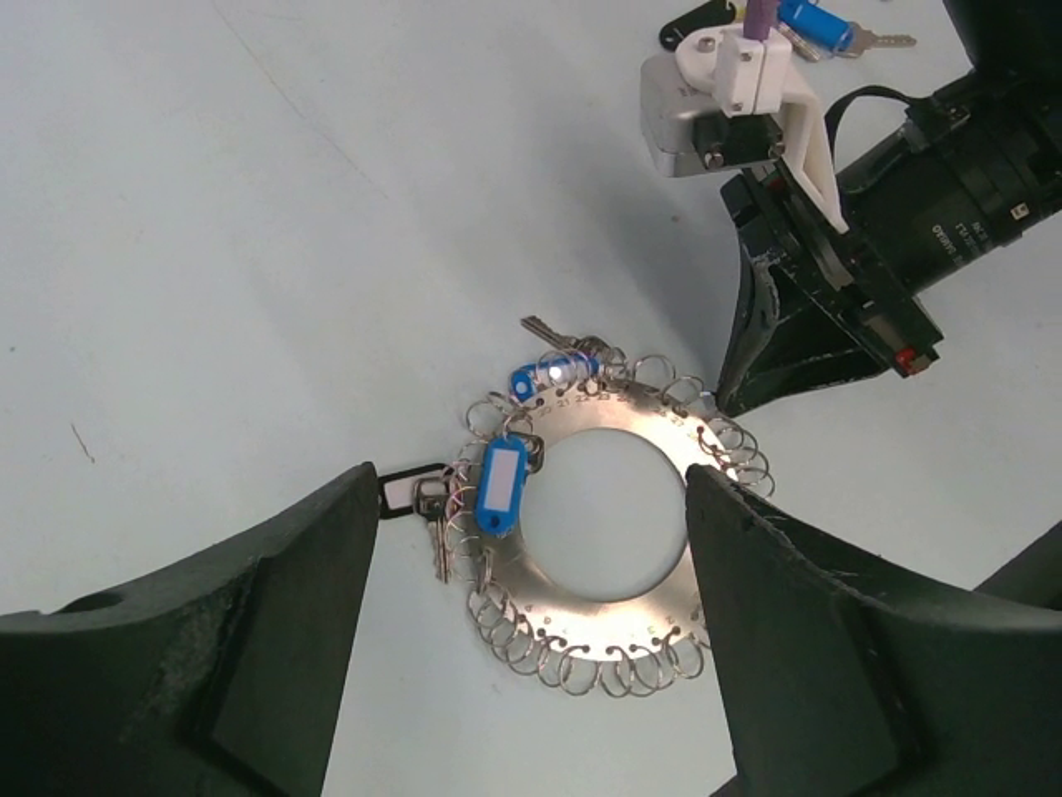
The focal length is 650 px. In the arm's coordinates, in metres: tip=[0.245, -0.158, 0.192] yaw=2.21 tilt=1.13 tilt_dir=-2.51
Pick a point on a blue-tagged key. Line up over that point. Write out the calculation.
Blue-tagged key: at (503, 480)
Spot straight below the gripper: (528, 528)
Offset right in the picture ~ -0.011 m
Offset up in the picture ~ 0.022 m
Picture right, in the arm's axes = (cos(yaw), sin(yaw)) = (cos(2.21), sin(2.21)) = (-0.597, 0.803)
Picture up, in the arm's axes = (-sin(yaw), cos(yaw)) = (-0.803, -0.597)
Move = offset right * picture right + offset up * picture up = -0.011 * (-0.597, 0.803) + 0.022 * (-0.803, -0.597) = (-0.011, -0.022) m
Target = tip + move = (0.245, -0.158) + (-0.011, -0.022) = (0.234, -0.180) m
Distance to move = sqrt((-0.011)**2 + (-0.022)**2) = 0.025 m
Already lined up (within 0.02 m)? 0.025 >= 0.02, so no
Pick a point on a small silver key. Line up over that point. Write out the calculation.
Small silver key: at (865, 40)
Spot straight below the gripper: (528, 528)
Offset right in the picture ~ 0.206 m
Offset up in the picture ~ 0.287 m
Picture right, in the arm's axes = (cos(yaw), sin(yaw)) = (cos(2.21), sin(2.21)) = (-0.597, 0.803)
Picture up, in the arm's axes = (-sin(yaw), cos(yaw)) = (-0.803, -0.597)
Move = offset right * picture right + offset up * picture up = 0.206 * (-0.597, 0.803) + 0.287 * (-0.803, -0.597) = (-0.353, -0.006) m
Target = tip + move = (0.245, -0.158) + (-0.353, -0.006) = (-0.108, -0.164) m
Distance to move = sqrt((-0.353)**2 + (-0.006)**2) = 0.353 m
Already lined up (within 0.02 m)? 0.353 >= 0.02, so no
